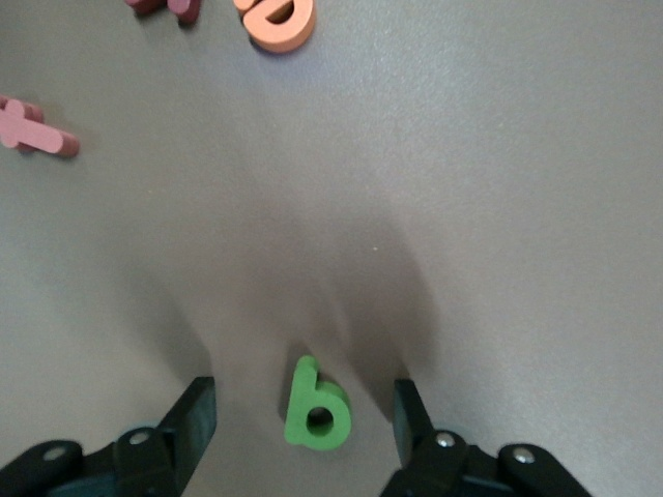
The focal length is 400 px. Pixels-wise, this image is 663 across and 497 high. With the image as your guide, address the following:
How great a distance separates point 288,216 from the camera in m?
0.147

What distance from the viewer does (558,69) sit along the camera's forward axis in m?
0.134

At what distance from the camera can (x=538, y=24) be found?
133 millimetres

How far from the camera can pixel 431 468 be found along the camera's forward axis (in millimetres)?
98

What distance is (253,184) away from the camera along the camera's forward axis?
14.7 centimetres

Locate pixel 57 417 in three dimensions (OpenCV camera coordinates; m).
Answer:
(-0.115, 0.070, 0.166)

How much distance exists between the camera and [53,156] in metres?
0.152

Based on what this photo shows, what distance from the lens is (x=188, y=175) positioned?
0.487 feet

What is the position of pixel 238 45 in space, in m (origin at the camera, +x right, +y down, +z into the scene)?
(-0.034, -0.073, 0.141)

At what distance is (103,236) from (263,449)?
0.105 m

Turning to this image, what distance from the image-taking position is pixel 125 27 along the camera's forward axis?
0.470 ft

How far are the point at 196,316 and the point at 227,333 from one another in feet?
0.046

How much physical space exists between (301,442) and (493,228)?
0.346ft

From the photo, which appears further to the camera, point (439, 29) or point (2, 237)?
point (2, 237)

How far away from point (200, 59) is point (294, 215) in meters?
0.065

